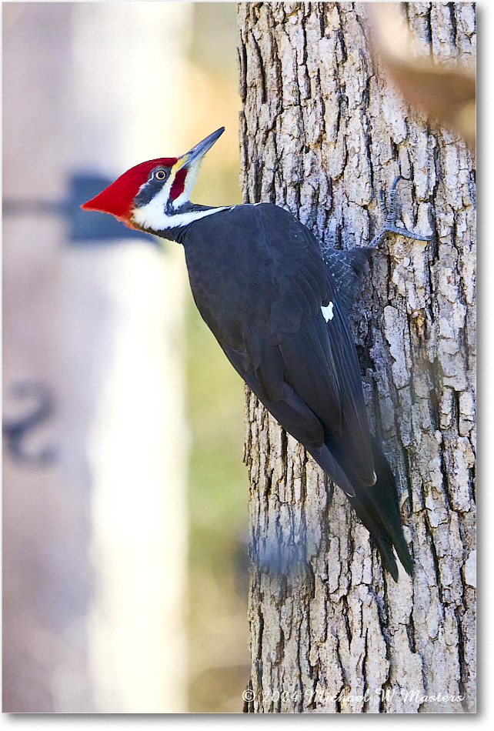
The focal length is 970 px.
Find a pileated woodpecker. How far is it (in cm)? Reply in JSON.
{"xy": [275, 321], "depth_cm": 79.2}
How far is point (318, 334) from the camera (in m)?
0.794
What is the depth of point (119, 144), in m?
0.928
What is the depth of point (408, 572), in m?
0.821
